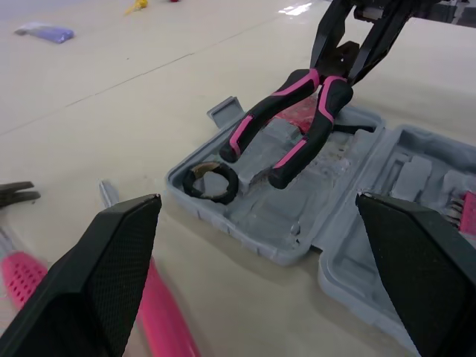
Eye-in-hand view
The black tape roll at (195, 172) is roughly 5 centimeters across.
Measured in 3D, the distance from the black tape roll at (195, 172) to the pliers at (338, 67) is 14 centimeters.
